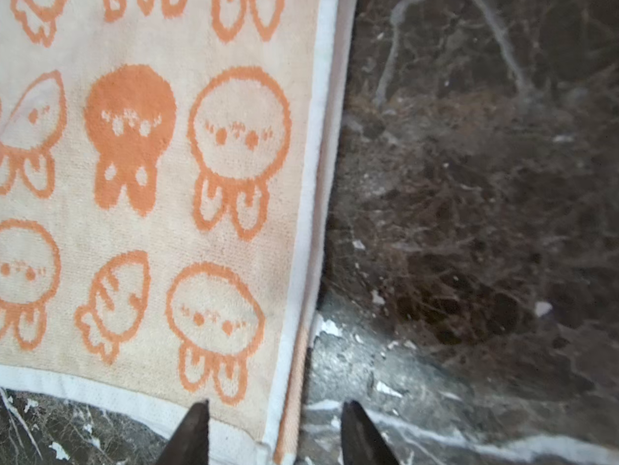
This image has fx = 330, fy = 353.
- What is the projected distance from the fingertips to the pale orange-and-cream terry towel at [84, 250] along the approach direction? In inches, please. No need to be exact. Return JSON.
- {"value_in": 3}
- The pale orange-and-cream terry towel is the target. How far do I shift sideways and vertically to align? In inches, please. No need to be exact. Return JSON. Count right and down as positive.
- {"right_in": -4, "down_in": 0}
